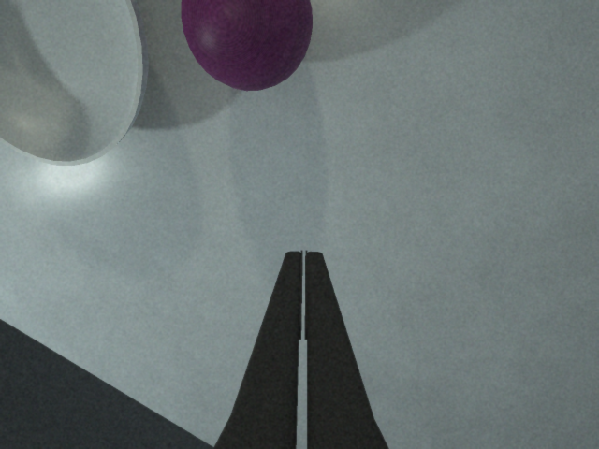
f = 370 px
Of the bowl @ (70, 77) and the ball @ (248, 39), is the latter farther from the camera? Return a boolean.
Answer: false
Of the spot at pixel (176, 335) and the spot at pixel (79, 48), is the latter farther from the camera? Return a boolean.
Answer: false
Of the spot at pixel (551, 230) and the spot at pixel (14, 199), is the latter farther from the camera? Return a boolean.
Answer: true
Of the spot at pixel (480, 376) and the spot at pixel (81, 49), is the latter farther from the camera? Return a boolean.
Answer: false
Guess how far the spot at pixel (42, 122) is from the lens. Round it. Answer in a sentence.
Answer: The spot at pixel (42, 122) lies at roughly 26 cm from the camera.
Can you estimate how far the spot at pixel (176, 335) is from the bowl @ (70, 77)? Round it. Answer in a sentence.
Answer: From the bowl @ (70, 77) to the spot at pixel (176, 335) it is 23 cm.
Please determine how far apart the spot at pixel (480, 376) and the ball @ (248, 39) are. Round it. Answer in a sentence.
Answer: A straight line from the spot at pixel (480, 376) to the ball @ (248, 39) would be 29 cm long.
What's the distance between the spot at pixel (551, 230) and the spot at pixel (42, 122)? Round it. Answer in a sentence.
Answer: Taking depth into account, the spot at pixel (551, 230) and the spot at pixel (42, 122) are 35 cm apart.
